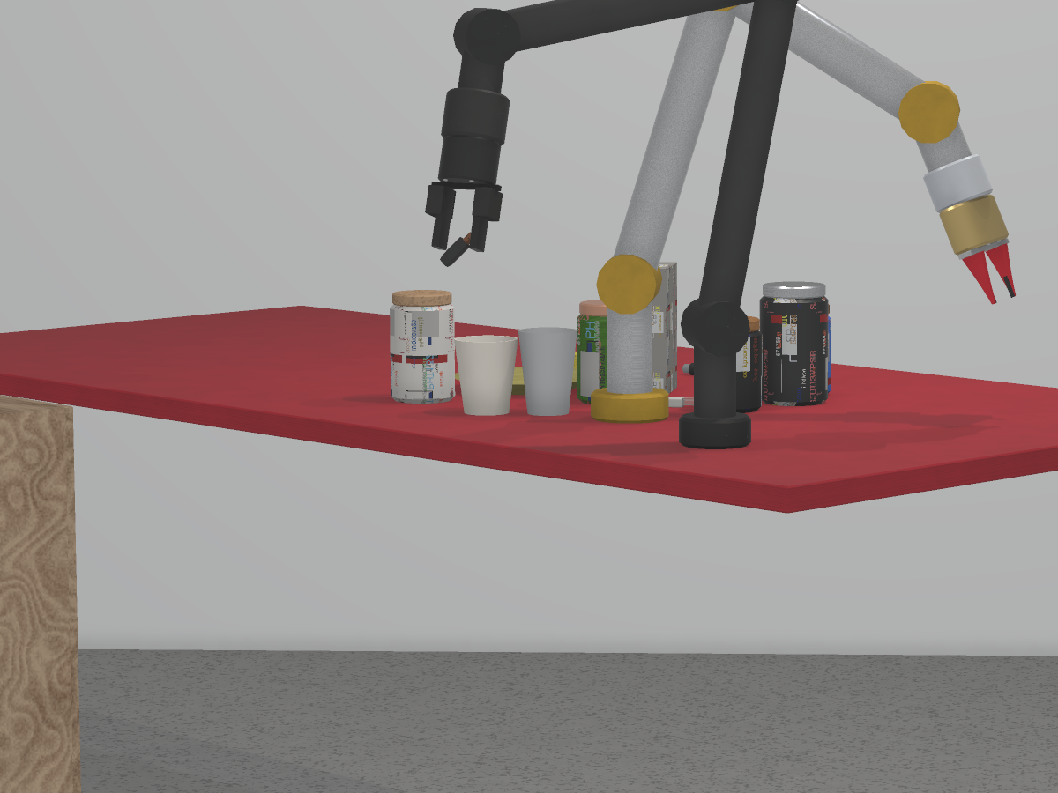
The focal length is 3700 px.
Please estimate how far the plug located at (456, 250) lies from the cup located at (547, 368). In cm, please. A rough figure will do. A string stretched from the plug located at (456, 250) to the cup located at (547, 368) would measure 40 cm.
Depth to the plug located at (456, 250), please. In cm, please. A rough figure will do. The camera is separated from the plug located at (456, 250) by 427 cm.
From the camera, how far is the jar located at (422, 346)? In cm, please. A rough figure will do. The depth of the jar located at (422, 346) is 476 cm.
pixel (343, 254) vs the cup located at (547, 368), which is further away Depth comparison of pixel (343, 254) and the cup located at (547, 368): the farther is pixel (343, 254).
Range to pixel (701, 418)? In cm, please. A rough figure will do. Pixel (701, 418) appears at a camera distance of 435 cm.
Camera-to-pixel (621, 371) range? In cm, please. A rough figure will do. Pixel (621, 371) has a depth from the camera of 458 cm.
